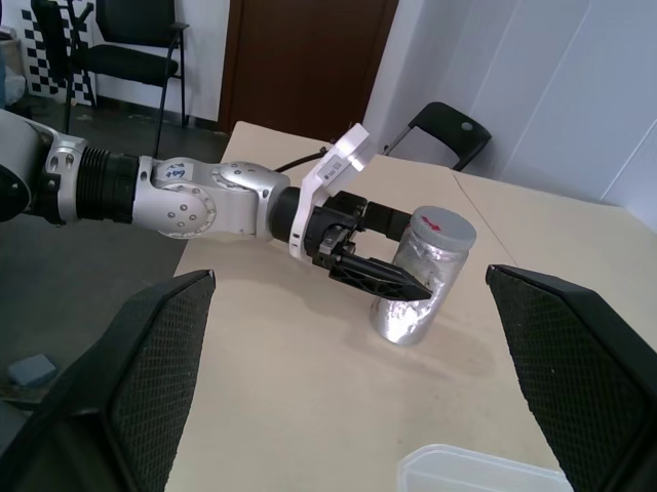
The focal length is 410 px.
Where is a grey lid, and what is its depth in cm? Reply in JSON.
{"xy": [438, 226], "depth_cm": 28.9}
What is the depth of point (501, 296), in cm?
9.7
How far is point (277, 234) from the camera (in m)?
0.34
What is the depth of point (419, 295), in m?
0.30
